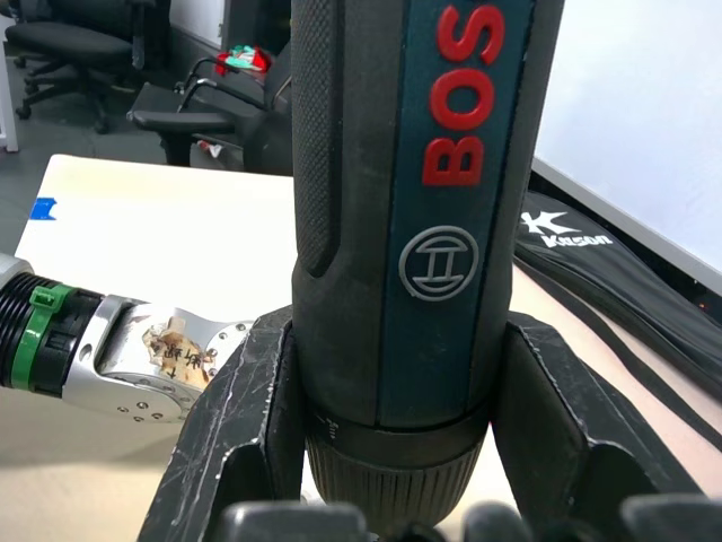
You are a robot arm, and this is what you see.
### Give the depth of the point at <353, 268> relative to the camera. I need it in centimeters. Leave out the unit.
6.4

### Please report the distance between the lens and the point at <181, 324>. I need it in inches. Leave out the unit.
9.4

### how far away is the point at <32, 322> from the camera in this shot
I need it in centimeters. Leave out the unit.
20.6

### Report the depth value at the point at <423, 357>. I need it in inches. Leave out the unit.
2.7

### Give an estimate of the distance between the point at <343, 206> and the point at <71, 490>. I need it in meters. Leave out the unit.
0.262

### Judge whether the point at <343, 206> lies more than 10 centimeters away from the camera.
no

